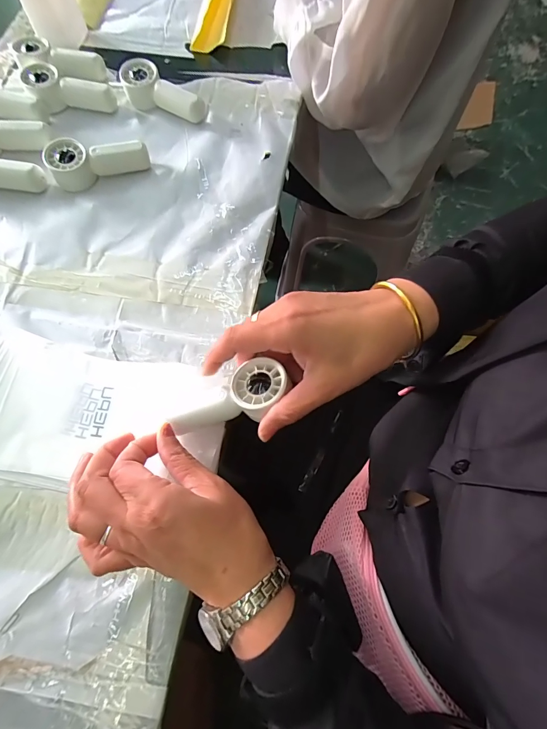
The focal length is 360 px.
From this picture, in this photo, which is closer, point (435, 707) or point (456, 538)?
point (456, 538)

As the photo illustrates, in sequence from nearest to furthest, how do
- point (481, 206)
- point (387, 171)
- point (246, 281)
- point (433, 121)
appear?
point (246, 281) → point (433, 121) → point (387, 171) → point (481, 206)

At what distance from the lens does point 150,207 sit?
42.7cm

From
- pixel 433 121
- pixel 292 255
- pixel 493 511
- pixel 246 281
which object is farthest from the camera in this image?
pixel 292 255

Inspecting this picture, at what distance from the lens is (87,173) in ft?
1.405

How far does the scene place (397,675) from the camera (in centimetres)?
28.0

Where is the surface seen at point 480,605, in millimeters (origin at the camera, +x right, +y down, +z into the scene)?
(96, 112, 169)

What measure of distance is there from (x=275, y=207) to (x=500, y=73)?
6.283 feet

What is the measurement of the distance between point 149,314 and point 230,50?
17.23 inches

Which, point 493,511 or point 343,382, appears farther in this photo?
point 343,382

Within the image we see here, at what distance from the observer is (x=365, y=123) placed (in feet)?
1.635

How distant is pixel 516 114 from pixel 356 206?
1.324 m

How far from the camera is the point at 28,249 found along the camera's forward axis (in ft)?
1.311

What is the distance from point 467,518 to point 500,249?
0.209m

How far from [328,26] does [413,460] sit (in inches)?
19.78

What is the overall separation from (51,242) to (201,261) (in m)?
0.167

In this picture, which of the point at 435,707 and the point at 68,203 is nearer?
the point at 435,707

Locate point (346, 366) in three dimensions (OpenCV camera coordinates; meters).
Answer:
(0.052, 0.001, 0.256)

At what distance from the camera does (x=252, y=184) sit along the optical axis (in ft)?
1.426

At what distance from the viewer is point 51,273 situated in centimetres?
39.2

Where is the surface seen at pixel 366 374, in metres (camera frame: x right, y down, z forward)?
(0.067, 0.007, 0.261)

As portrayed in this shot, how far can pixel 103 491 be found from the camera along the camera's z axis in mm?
247

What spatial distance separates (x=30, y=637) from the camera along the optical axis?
0.914 ft
